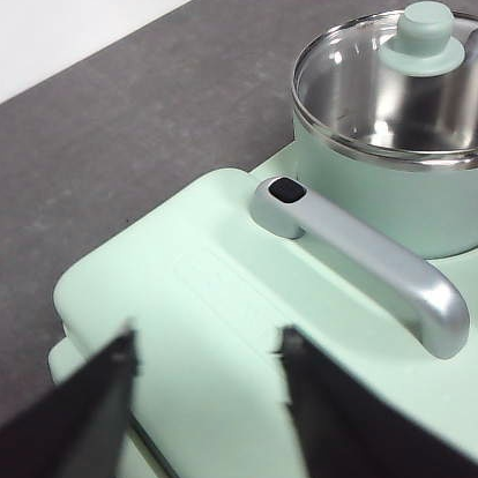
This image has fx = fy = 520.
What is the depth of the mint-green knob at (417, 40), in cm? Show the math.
True span ≈ 4.2 cm
Edge pixels: (407, 7), (429, 75)
Span in the image = √((429 − 407)² + (75 − 7)²) = 71 px
Distance = focal length × true span / span in the image = 520 × 4.2 / 71 = 30.8 cm
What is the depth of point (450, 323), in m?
0.250
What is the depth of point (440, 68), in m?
0.308
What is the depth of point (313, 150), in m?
0.337
